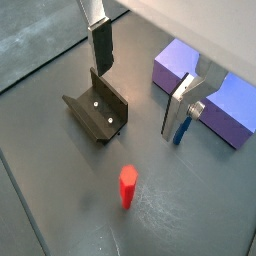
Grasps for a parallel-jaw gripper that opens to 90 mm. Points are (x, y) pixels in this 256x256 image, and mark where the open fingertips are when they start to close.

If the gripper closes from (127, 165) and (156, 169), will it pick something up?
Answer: No

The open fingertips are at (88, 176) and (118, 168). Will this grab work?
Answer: No

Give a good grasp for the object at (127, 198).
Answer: [[112, 185], [143, 188]]

